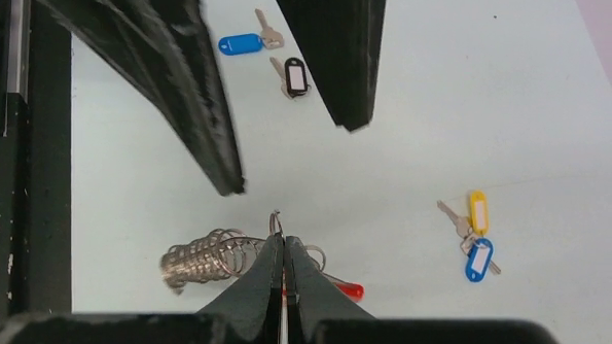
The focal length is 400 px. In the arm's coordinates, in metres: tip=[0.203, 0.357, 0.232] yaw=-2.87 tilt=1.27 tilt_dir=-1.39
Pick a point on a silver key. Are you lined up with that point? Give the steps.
Silver key: at (273, 38)
Going straight down, the gripper lands at: (219, 306)
Error right in the image ≈ 0.039 m
Error up in the image ≈ 0.282 m
Image right, in the arm's axes = (cos(yaw), sin(yaw)) = (cos(-2.87), sin(-2.87)) = (-0.963, -0.268)
Image up, in the arm's axes = (-sin(yaw), cos(yaw)) = (0.268, -0.963)
Move = error right * image right + error up * image up = 0.039 * (-0.963, -0.268) + 0.282 * (0.268, -0.963) = (0.038, -0.282) m
Target = tip + move = (0.203, 0.357) + (0.038, -0.282) = (0.241, 0.075) m
Length of the move = sqrt(0.038^2 + (-0.282)^2) = 0.285 m
Lined up (within 0.02 m)? 0.285 >= 0.02, so no
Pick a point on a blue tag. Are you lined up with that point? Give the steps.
Blue tag: at (480, 256)
Going straight down, the gripper lands at: (219, 306)
Error right in the image ≈ 0.266 m
Error up in the image ≈ 0.055 m
Image right, in the arm's axes = (cos(yaw), sin(yaw)) = (cos(-2.87), sin(-2.87)) = (-0.963, -0.268)
Image up, in the arm's axes = (-sin(yaw), cos(yaw)) = (0.268, -0.963)
Move = error right * image right + error up * image up = 0.266 * (-0.963, -0.268) + 0.055 * (0.268, -0.963) = (-0.241, -0.124) m
Target = tip + move = (0.203, 0.357) + (-0.241, -0.124) = (-0.038, 0.233) m
Length of the move = sqrt((-0.241)^2 + (-0.124)^2) = 0.271 m
Lined up (within 0.02 m)? 0.271 >= 0.02, so no
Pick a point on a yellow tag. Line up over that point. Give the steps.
Yellow tag: at (478, 198)
Going straight down, the gripper lands at: (219, 306)
Error right in the image ≈ 0.271 m
Error up in the image ≈ 0.118 m
Image right, in the arm's axes = (cos(yaw), sin(yaw)) = (cos(-2.87), sin(-2.87)) = (-0.963, -0.268)
Image up, in the arm's axes = (-sin(yaw), cos(yaw)) = (0.268, -0.963)
Move = error right * image right + error up * image up = 0.271 * (-0.963, -0.268) + 0.118 * (0.268, -0.963) = (-0.229, -0.186) m
Target = tip + move = (0.203, 0.357) + (-0.229, -0.186) = (-0.026, 0.171) m
Length of the move = sqrt((-0.229)^2 + (-0.186)^2) = 0.295 m
Lined up already (within 0.02 m)? 0.295 >= 0.02, so no
